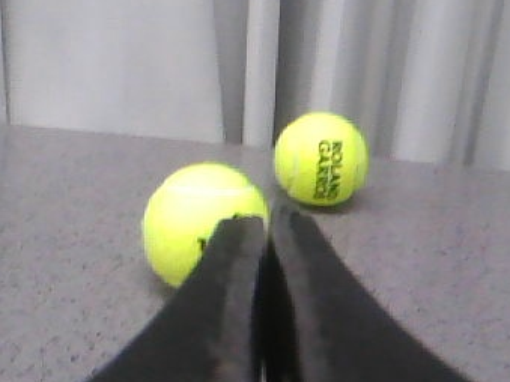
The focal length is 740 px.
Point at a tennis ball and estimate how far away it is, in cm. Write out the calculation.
Position in the image: (208, 193)
Opposite edges: (144, 252), (245, 176)
Size in the image = √((245 - 144)² + (252 - 176)²) = 126 px
True size ≈ 6.7 cm
Distance = focal length × true size / size in the image = 740 × 6.7 / 126 = 39.3 cm
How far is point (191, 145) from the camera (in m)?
0.68
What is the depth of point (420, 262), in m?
0.47
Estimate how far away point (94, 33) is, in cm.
66.5
